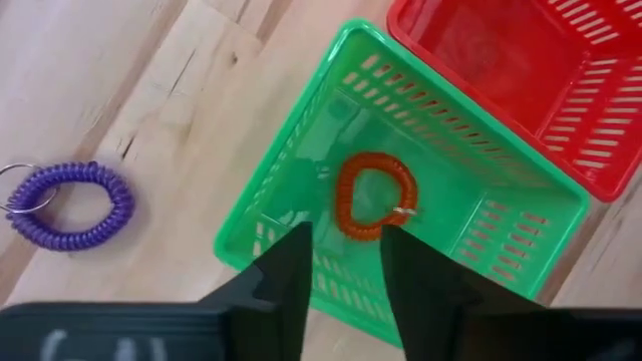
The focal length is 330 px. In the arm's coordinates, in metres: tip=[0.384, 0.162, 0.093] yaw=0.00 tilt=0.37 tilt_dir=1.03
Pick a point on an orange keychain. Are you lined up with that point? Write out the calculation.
Orange keychain: pixel (382, 161)
Spot straight below the gripper: (314, 212)
Offset right in the picture ≈ 0.038 m
Offset up in the picture ≈ 0.029 m
Picture right, in the arm's axes = (cos(yaw), sin(yaw)) = (cos(0.00), sin(0.00)) = (1.000, 0.000)
Picture up, in the arm's axes = (-sin(yaw), cos(yaw)) = (0.000, 1.000)
Move = offset right · picture right + offset up · picture up = 0.038 · (1.000, 0.000) + 0.029 · (0.000, 1.000) = (0.038, 0.029) m
New position = tip + move = (0.384, 0.162) + (0.038, 0.029) = (0.422, 0.191) m
Distance to move = √(0.038² + 0.029²) = 0.048 m
Lined up (within 0.02 m)? 0.048 ≥ 0.02, so no
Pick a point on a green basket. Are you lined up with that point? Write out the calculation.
Green basket: pixel (503, 205)
Spot straight below the gripper: (314, 212)
Offset right in the picture ≈ 0.115 m
Offset up in the picture ≈ 0.003 m
Picture right, in the arm's axes = (cos(yaw), sin(yaw)) = (cos(0.00), sin(0.00)) = (1.000, 0.000)
Picture up, in the arm's axes = (-sin(yaw), cos(yaw)) = (0.000, 1.000)
Move = offset right · picture right + offset up · picture up = 0.115 · (1.000, 0.000) + 0.003 · (0.000, 1.000) = (0.115, 0.003) m
New position = tip + move = (0.384, 0.162) + (0.115, 0.003) = (0.499, 0.165) m
Distance to move = √(0.115² + 0.003²) = 0.115 m
Lined up (within 0.02 m)? 0.115 ≥ 0.02, so no
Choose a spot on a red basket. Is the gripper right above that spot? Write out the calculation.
Red basket: pixel (540, 56)
Spot straight below the gripper: (314, 212)
Offset right in the picture ≈ 0.146 m
Offset up in the picture ≈ 0.098 m
Picture right, in the arm's axes = (cos(yaw), sin(yaw)) = (cos(0.00), sin(0.00)) = (1.000, 0.000)
Picture up, in the arm's axes = (-sin(yaw), cos(yaw)) = (0.000, 1.000)
Move = offset right · picture right + offset up · picture up = 0.146 · (1.000, 0.000) + 0.098 · (0.000, 1.000) = (0.146, 0.098) m
New position = tip + move = (0.384, 0.162) + (0.146, 0.098) = (0.530, 0.260) m
Distance to move = √(0.146² + 0.098²) = 0.176 m
Lined up (within 0.02 m)? 0.176 ≥ 0.02, so no
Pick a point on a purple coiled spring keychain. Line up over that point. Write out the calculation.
Purple coiled spring keychain: pixel (45, 179)
Spot straight below the gripper: (314, 212)
Offset right in the picture ≈ -0.132 m
Offset up in the picture ≈ 0.020 m
Picture right, in the arm's axes = (cos(yaw), sin(yaw)) = (cos(0.00), sin(0.00)) = (1.000, 0.000)
Picture up, in the arm's axes = (-sin(yaw), cos(yaw)) = (0.000, 1.000)
Move = offset right · picture right + offset up · picture up = -0.132 · (1.000, 0.000) + 0.020 · (0.000, 1.000) = (-0.132, 0.020) m
New position = tip + move = (0.384, 0.162) + (-0.132, 0.020) = (0.252, 0.182) m
Distance to move = √((-0.132)² + 0.020²) = 0.134 m
Lined up before moving (within 0.02 m)? 0.134 ≥ 0.02, so no
